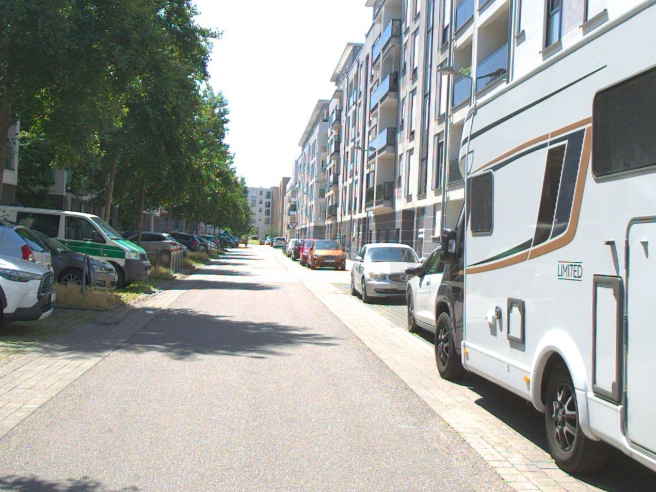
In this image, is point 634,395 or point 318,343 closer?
point 634,395

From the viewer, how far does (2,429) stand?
20.9ft

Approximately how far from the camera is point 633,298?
478cm

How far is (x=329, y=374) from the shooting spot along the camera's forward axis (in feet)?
30.5

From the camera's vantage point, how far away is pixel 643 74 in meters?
4.64

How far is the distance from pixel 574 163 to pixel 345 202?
66.1m

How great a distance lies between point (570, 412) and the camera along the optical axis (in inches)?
227

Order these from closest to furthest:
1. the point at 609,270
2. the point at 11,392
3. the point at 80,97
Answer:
the point at 609,270
the point at 11,392
the point at 80,97

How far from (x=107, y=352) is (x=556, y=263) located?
6603 millimetres

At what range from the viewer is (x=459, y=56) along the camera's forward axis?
32918 millimetres

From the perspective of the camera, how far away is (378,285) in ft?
66.6

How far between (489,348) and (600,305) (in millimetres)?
2397

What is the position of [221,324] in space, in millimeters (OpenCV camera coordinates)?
(-1869, 1318, 14566)

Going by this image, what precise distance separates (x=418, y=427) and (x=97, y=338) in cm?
694

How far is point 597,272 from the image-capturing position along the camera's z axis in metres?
5.26

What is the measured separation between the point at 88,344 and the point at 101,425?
524cm

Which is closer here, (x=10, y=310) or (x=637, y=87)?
(x=637, y=87)

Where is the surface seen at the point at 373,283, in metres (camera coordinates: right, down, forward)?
(1.11, 0.85, 20.33)

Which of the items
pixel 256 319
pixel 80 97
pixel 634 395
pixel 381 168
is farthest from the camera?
pixel 381 168

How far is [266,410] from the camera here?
738 centimetres

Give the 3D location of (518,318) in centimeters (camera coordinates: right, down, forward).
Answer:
(151, 55, 667)

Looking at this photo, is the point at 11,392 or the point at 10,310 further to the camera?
the point at 10,310

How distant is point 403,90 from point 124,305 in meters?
28.8
